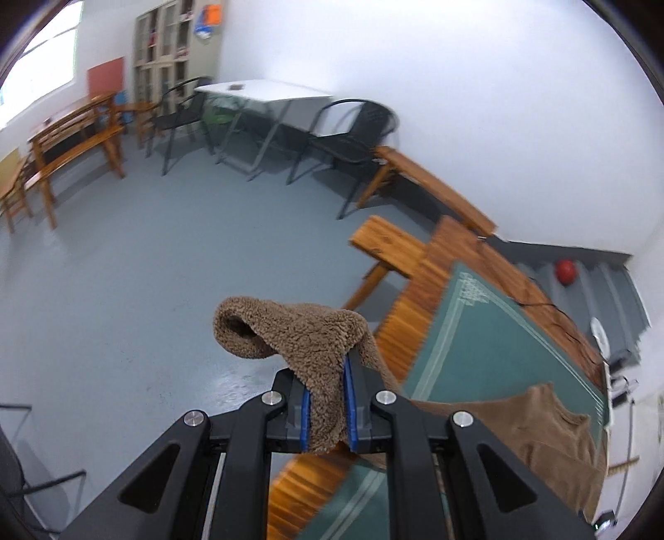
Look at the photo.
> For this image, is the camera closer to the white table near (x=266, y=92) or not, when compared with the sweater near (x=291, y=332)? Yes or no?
No.
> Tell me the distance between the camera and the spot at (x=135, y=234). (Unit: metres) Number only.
1.29
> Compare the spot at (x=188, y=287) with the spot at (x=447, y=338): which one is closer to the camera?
spot at (x=447, y=338)
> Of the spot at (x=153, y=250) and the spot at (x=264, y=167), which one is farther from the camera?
spot at (x=264, y=167)
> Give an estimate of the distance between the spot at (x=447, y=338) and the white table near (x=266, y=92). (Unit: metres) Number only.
1.89
